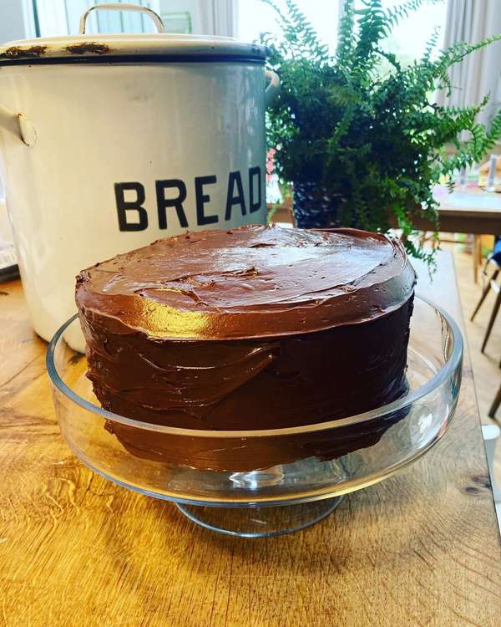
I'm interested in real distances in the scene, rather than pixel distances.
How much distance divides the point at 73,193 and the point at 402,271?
1.26ft

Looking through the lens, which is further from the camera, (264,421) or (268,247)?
(268,247)

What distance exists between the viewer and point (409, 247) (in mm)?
866

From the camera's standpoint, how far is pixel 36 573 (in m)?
0.41

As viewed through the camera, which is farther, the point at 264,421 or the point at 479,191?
the point at 479,191

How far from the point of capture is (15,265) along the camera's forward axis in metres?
1.05

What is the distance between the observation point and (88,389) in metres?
0.56

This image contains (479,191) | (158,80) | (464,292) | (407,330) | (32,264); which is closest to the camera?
(407,330)

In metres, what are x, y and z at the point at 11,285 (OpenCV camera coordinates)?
(-0.45, -0.05, 1.03)

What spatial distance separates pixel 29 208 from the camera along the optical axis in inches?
25.9

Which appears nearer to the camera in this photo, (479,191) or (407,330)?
(407,330)

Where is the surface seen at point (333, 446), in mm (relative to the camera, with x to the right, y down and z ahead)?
(56, 89, 371)

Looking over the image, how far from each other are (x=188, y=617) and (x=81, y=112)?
0.49 metres

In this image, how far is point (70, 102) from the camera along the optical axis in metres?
0.58

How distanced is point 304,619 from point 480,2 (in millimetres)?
3664

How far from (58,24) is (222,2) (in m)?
1.13

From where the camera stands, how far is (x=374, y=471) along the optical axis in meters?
0.40

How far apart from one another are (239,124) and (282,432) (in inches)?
17.1

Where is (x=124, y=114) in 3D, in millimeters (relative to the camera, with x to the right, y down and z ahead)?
(-134, -212, 584)

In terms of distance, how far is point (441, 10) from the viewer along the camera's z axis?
3217 millimetres

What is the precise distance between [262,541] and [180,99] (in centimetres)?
45

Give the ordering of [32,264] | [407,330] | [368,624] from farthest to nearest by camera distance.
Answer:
1. [32,264]
2. [407,330]
3. [368,624]

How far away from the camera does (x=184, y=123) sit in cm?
61
